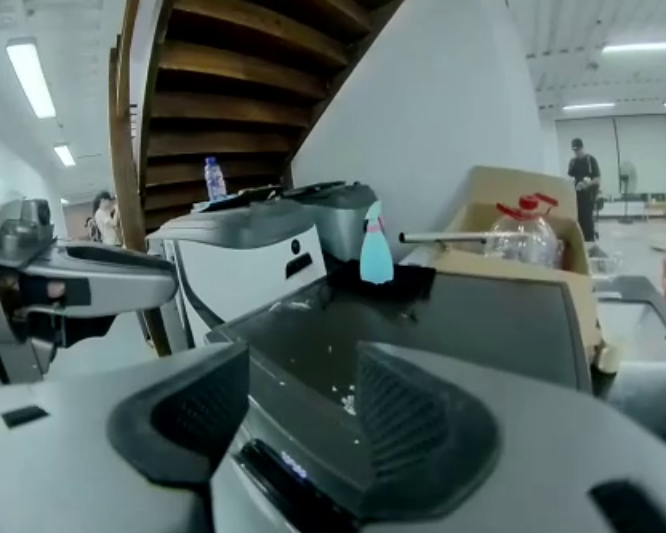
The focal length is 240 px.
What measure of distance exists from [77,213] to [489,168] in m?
5.057

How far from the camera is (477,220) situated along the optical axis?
3.712 feet

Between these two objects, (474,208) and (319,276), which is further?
(474,208)

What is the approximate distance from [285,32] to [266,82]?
30.5 cm

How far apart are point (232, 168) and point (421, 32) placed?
1.645 meters

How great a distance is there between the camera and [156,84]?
0.778 metres

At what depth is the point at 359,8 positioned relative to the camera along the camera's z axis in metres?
0.965

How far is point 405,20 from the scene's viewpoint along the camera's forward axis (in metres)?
1.003

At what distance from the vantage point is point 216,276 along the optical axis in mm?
663

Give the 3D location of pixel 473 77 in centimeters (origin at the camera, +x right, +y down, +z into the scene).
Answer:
(83.2, -100.8, 102.0)

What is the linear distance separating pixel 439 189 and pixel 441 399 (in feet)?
5.155

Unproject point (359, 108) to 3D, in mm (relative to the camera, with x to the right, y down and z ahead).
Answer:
(209, -1070, 1430)

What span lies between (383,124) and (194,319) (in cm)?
152.9

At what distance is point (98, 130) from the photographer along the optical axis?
1.902 metres

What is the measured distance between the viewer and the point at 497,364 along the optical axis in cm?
30.4

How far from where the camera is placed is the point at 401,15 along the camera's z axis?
99.7 cm

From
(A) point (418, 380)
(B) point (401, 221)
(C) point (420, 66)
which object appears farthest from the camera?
(B) point (401, 221)

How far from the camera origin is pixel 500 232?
758 millimetres

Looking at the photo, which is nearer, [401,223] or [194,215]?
[194,215]

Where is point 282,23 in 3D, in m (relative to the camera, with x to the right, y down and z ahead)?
(-0.224, -1.241, 0.837)

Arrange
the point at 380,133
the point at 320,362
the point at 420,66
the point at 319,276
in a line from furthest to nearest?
the point at 380,133, the point at 420,66, the point at 319,276, the point at 320,362

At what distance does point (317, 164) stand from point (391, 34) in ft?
3.547

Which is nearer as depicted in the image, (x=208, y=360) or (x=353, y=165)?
(x=208, y=360)
